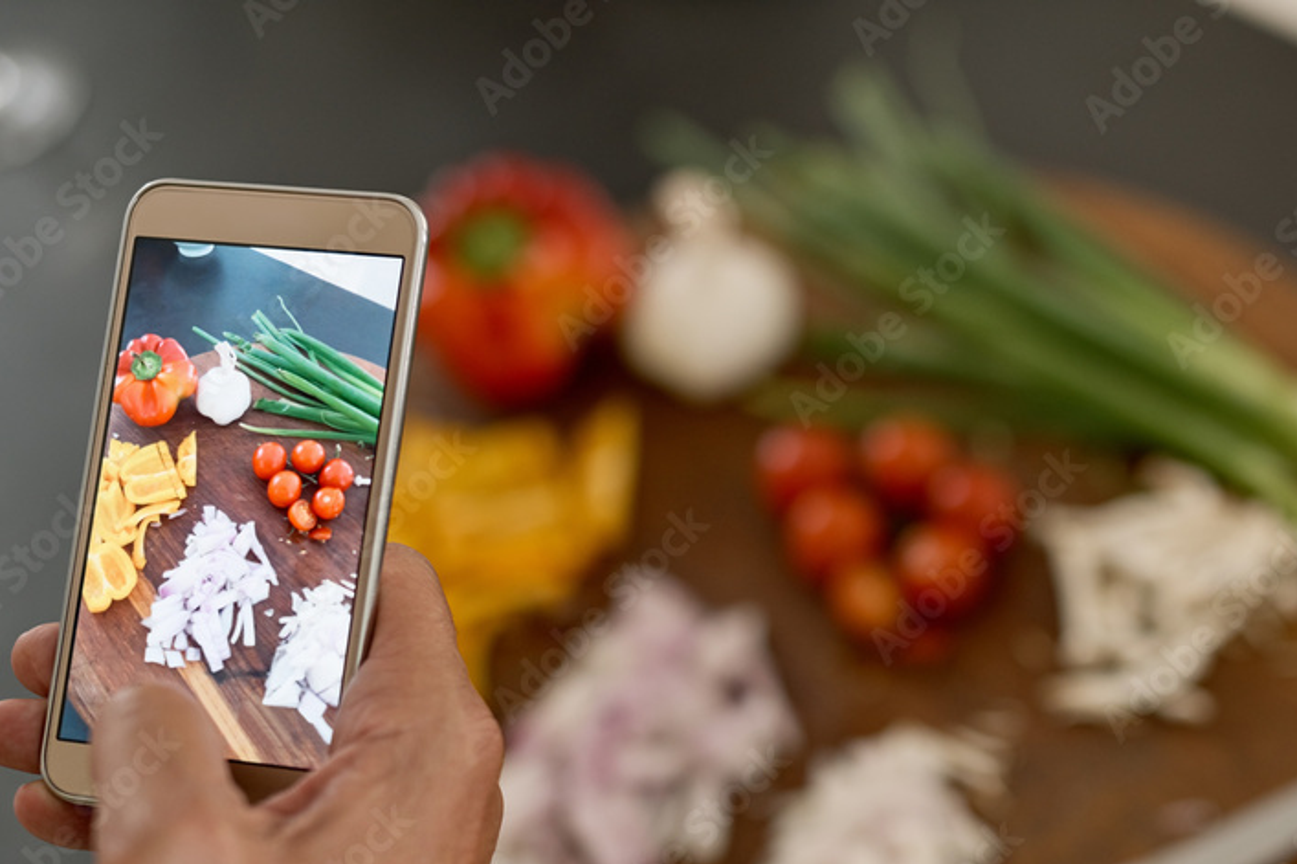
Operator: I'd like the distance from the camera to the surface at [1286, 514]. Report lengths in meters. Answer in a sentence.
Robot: From where the picture was taken, the surface at [1286, 514] is about 0.715 meters away.
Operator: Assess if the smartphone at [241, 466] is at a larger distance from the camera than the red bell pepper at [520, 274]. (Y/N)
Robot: N
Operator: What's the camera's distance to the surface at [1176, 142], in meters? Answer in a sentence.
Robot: Seen from the camera, the surface at [1176, 142] lies at a depth of 0.859 meters.
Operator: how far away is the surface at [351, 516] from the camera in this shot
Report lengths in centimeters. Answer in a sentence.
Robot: The distance between the lens and the surface at [351, 516] is 43.2 centimeters.
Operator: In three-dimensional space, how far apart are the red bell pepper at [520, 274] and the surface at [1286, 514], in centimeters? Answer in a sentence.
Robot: In the real scene, the red bell pepper at [520, 274] and the surface at [1286, 514] are separated by 31.1 centimeters, point to point.
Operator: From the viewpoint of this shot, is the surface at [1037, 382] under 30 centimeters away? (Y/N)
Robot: N
